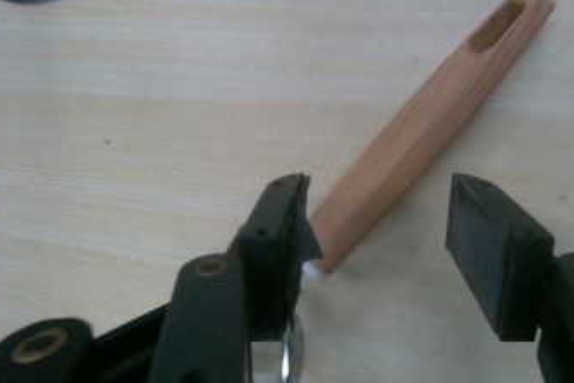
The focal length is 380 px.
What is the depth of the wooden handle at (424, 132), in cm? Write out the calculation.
Real size ≈ 2.2 cm
Endpoints: (399, 110), (443, 148)
Apparent size = √((443 - 399)² + (148 - 110)²) = 58 px
Depth = focal length · real size / apparent size = 380 · 2.2 / 58 = 14.4 cm
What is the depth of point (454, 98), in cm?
13.4
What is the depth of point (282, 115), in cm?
16.8
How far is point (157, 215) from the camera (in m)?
0.195
